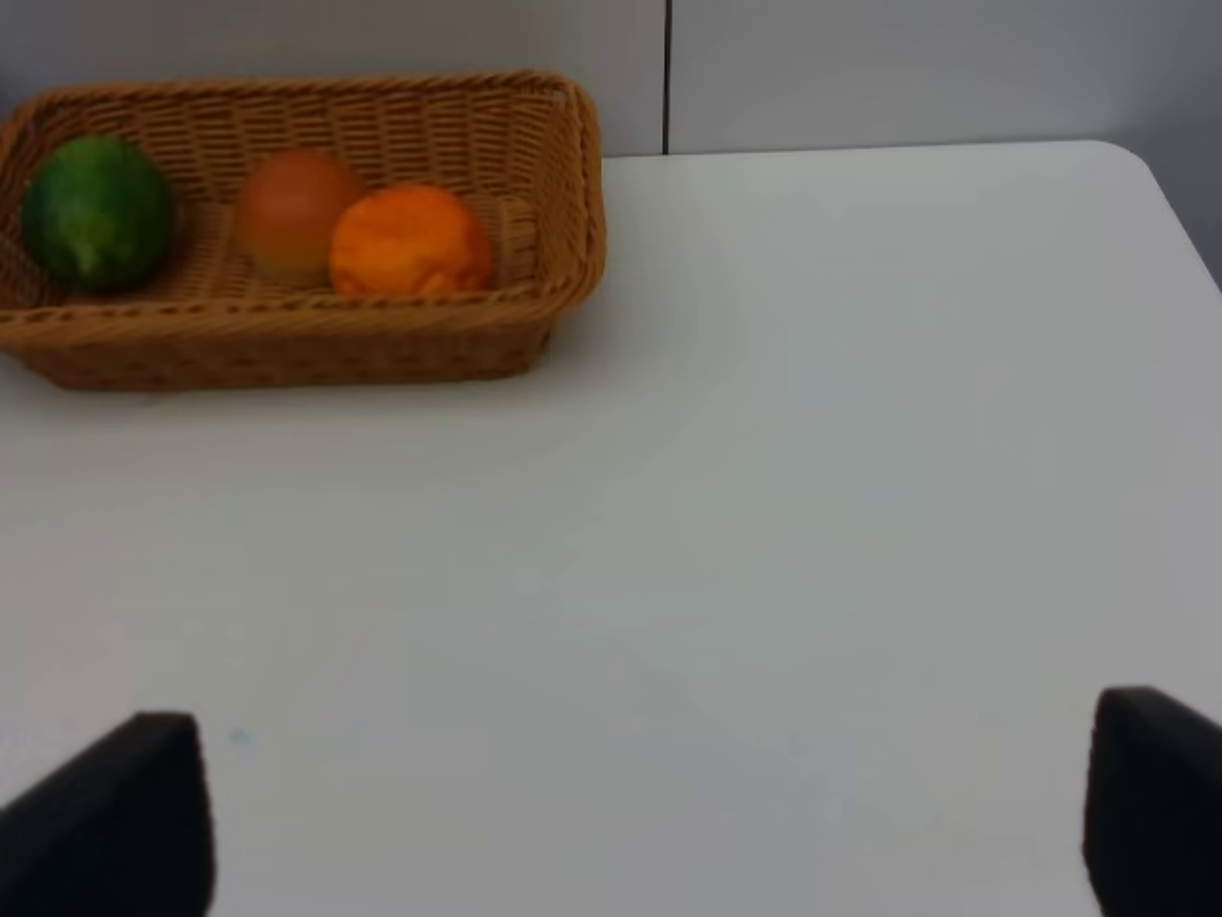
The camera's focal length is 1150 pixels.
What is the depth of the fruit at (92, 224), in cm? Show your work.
Real span ≈ 7.2 cm
Endpoints: (50, 274), (148, 159)
Span in the image = √((148 - 50)² + (274 - 159)²) = 151 px
Distance from the camera = focal length × real span / span in the image = 1150 × 7.2 / 151 = 54.8 cm
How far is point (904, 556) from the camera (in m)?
0.469
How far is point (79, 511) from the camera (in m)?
0.497
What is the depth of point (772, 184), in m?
0.651
